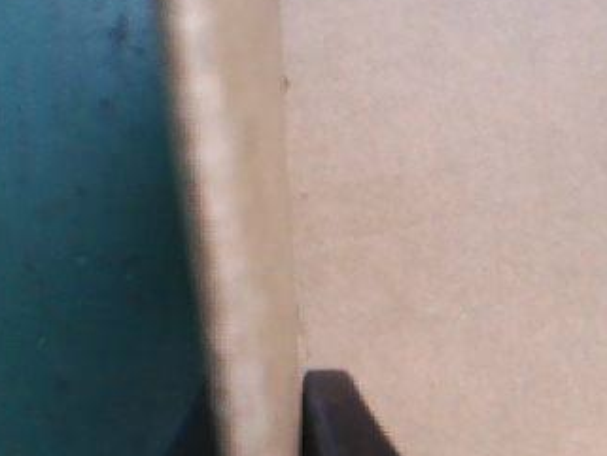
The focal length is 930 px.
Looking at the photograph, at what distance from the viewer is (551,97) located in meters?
0.200

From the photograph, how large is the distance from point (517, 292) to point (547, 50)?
0.172 feet

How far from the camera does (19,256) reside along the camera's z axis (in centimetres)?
19.3

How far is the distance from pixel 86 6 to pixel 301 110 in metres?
0.049

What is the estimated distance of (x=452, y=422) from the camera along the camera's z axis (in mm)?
208

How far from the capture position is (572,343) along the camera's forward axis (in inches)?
8.27

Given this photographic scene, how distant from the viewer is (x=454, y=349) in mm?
206

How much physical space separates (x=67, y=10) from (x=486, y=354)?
0.115 metres

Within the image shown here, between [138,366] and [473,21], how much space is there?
3.99 inches

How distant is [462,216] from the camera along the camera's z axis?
20.2 centimetres

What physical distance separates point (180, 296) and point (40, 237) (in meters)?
0.032

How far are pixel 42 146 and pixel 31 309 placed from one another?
34 millimetres

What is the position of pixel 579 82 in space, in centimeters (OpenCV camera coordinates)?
(5.8, -3.1, 20.0)

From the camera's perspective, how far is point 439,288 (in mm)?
204

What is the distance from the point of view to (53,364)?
198 mm

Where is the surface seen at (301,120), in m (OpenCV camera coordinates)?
(0.000, -0.022, 0.193)

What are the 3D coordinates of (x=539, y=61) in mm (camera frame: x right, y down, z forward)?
(50, -35, 198)

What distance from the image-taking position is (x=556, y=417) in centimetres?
21.2
